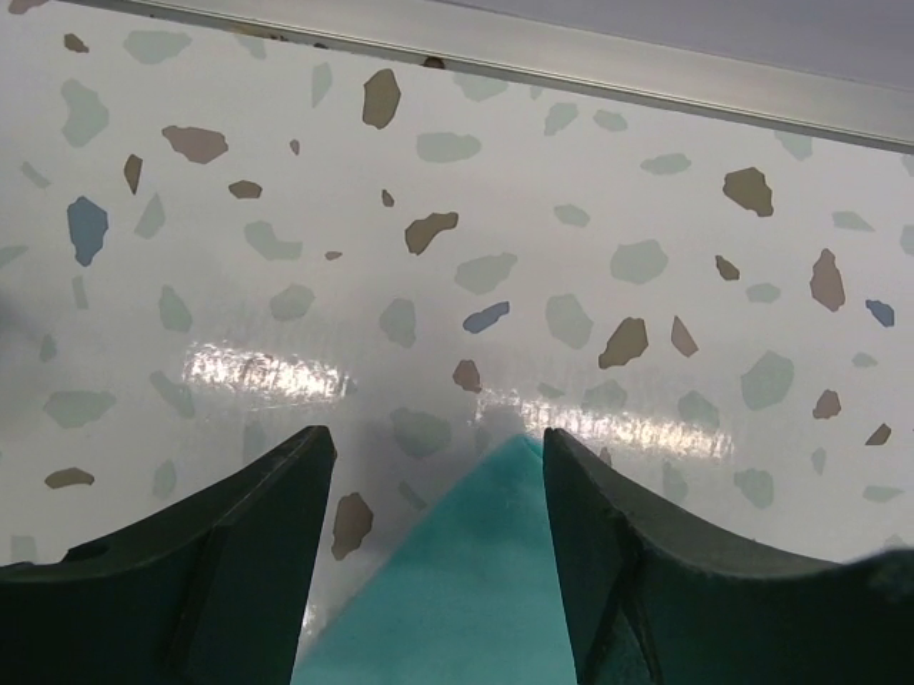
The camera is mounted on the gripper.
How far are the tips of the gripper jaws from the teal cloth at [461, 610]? roughly 6.3 cm
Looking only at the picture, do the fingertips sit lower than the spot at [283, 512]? no
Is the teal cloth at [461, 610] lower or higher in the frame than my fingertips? lower
